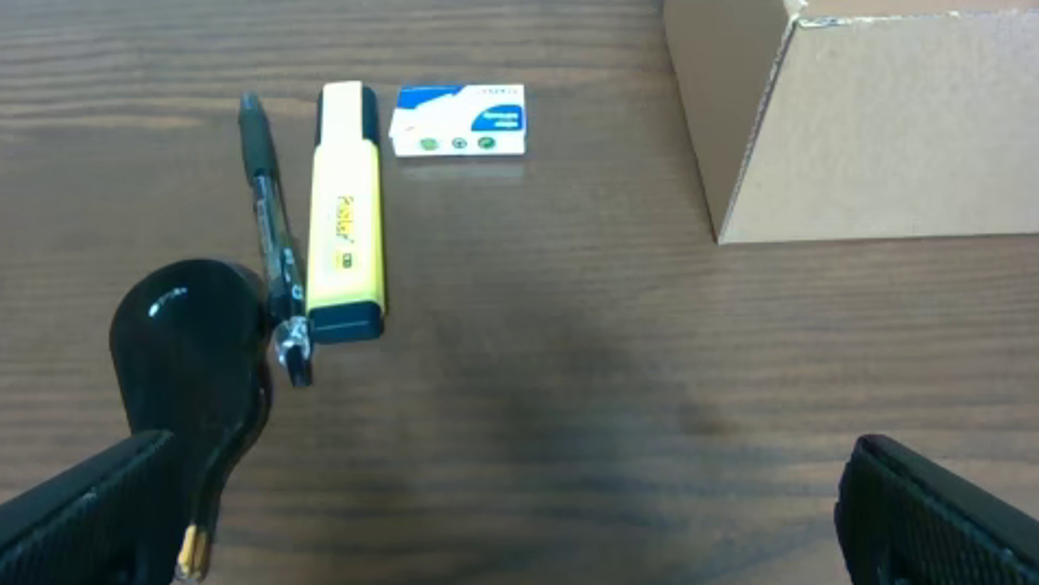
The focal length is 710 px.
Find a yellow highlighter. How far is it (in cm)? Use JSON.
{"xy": [343, 221], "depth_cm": 24.9}
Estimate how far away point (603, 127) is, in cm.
29.5
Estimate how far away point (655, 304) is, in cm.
24.3
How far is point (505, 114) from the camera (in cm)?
27.9
